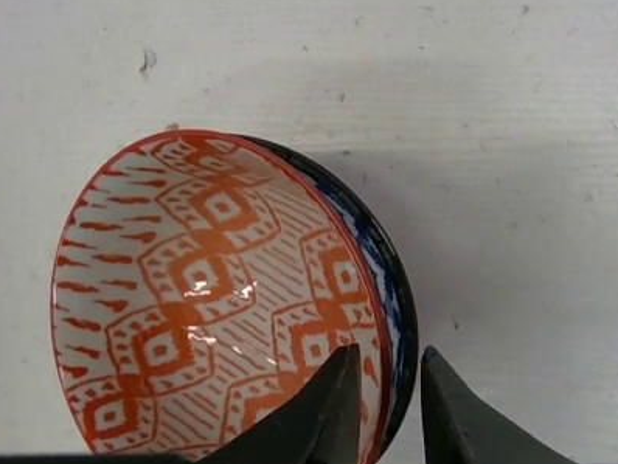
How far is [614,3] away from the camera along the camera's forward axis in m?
0.193

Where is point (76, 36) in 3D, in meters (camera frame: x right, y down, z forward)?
(-0.091, -0.077, 0.261)

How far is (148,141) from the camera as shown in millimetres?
174

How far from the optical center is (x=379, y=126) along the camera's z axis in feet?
0.728

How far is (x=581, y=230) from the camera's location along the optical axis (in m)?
0.200

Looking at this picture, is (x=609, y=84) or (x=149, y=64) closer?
(x=609, y=84)

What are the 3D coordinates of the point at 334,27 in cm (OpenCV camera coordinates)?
(1.0, -7.3, 22.5)

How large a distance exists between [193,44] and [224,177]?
0.246ft

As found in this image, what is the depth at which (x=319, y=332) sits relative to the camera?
203 millimetres

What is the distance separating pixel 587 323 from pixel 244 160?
5.03 inches

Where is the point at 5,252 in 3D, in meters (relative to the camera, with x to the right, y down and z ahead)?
(-0.129, 0.009, 0.280)

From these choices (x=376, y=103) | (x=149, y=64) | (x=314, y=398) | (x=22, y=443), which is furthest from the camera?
(x=22, y=443)

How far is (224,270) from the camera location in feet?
0.691

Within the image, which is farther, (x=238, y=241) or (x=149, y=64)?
(x=149, y=64)

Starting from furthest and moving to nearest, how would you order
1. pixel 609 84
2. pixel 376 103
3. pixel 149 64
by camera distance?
1. pixel 149 64
2. pixel 376 103
3. pixel 609 84

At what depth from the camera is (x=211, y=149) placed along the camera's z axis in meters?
0.176

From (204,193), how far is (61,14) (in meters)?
0.117

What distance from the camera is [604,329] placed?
0.199 m

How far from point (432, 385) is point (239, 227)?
4.05 inches

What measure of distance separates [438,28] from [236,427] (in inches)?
6.00

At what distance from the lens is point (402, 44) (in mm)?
217

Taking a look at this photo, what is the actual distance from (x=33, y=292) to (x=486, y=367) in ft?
0.635

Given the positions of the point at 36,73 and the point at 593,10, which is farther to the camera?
the point at 36,73
